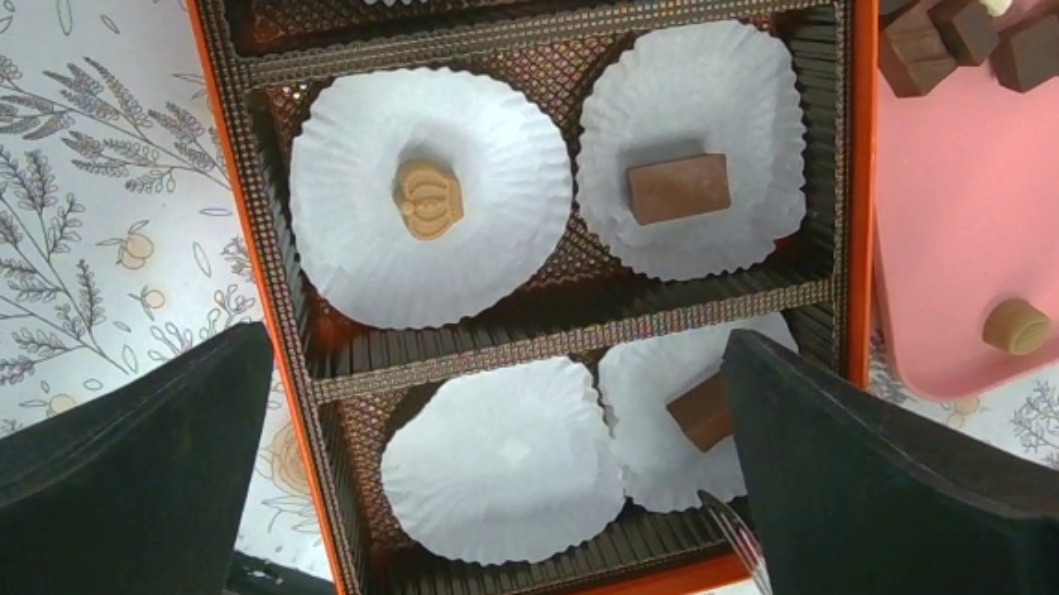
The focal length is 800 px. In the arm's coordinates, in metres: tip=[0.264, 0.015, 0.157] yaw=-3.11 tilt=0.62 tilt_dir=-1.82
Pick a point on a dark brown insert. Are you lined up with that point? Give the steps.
Dark brown insert: at (544, 17)
Spot straight below the gripper: (429, 191)
Error right in the picture: about 0.033 m
Error up in the picture: about 0.058 m
Picture right, in the arm's axes = (cos(yaw), sin(yaw)) = (cos(-3.11), sin(-3.11)) = (-1.000, -0.032)
Picture up, in the arm's axes = (-sin(yaw), cos(yaw)) = (0.032, -1.000)
Move = error right * picture right + error up * picture up = 0.033 * (-1.000, -0.032) + 0.058 * (0.032, -1.000) = (-0.031, -0.059) m
Goal = tip + move = (0.264, 0.015) + (-0.031, -0.059) = (0.233, -0.044) m
Distance to move = sqrt((-0.031)^2 + (-0.059)^2) = 0.067 m
Lined up (within 0.02 m)? 0.067 >= 0.02, so no
